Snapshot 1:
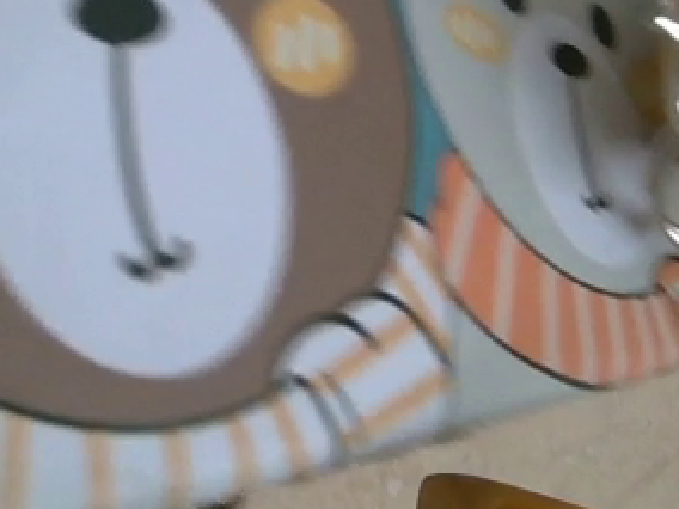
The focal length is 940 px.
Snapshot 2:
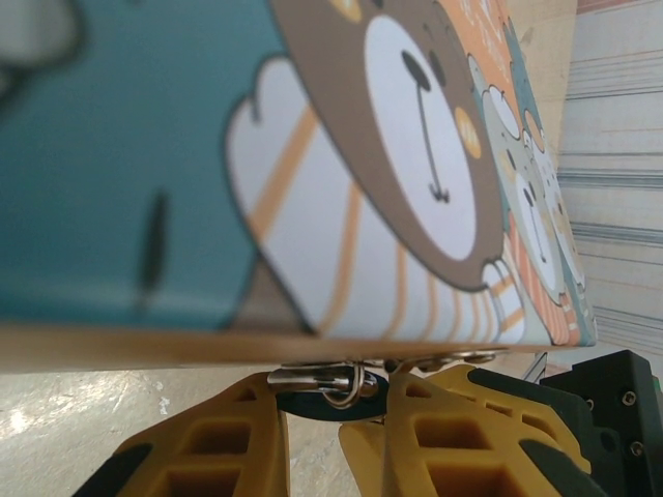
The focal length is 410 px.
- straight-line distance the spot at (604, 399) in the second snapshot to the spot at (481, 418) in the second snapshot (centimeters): 9.9
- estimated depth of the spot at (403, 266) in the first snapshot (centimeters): 6.6
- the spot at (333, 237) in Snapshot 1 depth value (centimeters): 6.2
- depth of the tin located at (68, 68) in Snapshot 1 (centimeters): 5.1
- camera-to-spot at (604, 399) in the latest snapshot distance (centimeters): 13.7
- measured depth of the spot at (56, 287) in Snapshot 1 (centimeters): 4.8
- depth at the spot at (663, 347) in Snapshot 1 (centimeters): 8.7
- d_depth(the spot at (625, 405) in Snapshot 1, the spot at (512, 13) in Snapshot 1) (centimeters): 13.4
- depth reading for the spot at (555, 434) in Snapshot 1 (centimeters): 19.8
